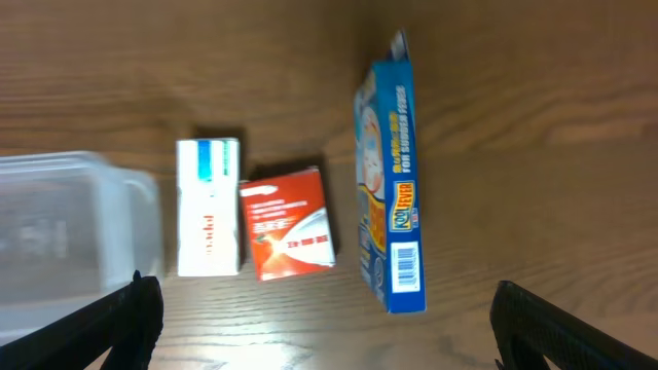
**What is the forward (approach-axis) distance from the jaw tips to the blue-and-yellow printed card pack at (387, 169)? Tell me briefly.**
Close to 14 cm.

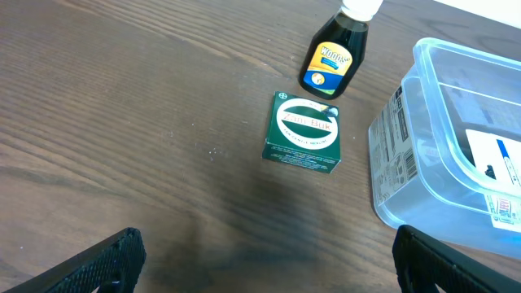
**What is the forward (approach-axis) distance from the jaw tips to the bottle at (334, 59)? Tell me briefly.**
Close to 19 cm.

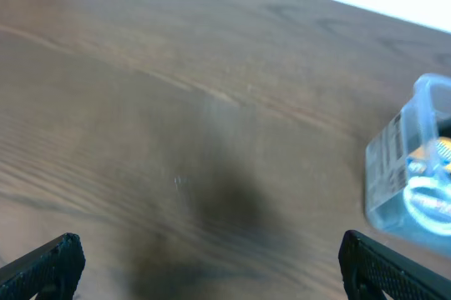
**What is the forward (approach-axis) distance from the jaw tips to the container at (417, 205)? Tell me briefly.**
Close to 11 cm.

